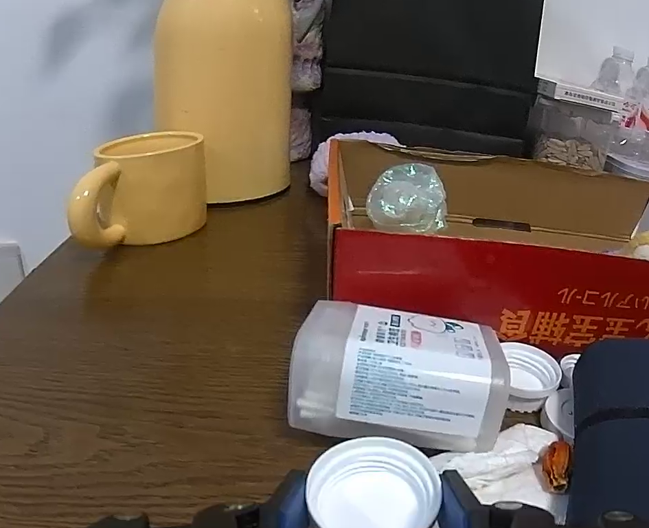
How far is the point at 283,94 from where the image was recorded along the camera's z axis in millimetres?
485

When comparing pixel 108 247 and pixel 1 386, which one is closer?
pixel 1 386

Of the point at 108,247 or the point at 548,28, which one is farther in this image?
the point at 548,28

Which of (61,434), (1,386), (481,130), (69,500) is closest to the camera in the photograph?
(69,500)

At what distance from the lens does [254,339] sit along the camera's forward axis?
277 mm

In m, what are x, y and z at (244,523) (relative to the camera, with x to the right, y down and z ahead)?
(-0.018, 0.053, 0.095)

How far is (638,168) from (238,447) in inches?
24.29

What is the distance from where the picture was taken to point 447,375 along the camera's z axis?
0.580 ft

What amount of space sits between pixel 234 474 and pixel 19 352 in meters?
0.168

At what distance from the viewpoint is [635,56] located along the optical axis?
625mm

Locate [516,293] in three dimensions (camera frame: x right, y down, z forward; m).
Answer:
(0.095, 0.013, 0.241)

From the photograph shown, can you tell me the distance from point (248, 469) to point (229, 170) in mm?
329

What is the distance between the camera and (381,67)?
0.582 meters

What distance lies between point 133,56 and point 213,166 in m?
0.366

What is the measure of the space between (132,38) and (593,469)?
767 millimetres

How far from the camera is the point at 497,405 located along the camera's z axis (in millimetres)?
175

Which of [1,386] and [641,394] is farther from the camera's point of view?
[1,386]

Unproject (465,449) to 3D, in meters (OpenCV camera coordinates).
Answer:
(0.054, 0.070, 0.180)

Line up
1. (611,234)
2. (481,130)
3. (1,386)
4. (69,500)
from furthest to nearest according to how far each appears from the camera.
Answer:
(481,130) > (611,234) > (1,386) > (69,500)

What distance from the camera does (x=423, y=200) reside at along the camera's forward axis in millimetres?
367

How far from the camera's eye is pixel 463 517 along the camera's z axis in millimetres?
100

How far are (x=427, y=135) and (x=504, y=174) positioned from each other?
186 millimetres

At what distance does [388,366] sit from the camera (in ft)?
0.589
